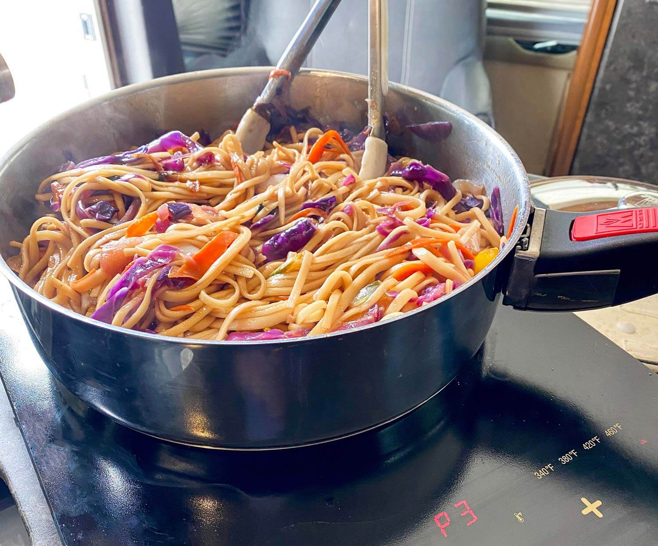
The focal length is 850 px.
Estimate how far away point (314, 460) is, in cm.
43.0
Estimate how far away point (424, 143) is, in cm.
59.0
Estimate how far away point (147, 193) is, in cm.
54.6
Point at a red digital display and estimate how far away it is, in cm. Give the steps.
Pixel: (446, 518)
Endpoints: (437, 524), (472, 510)
Span in pixels = √((472 - 437)² + (524 - 510)²) = 38 px
Actual span ≈ 1.8 cm
Distance from the camera = focal length · actual span / span in pixels = 850 · 1.8 / 38 = 40.3 cm
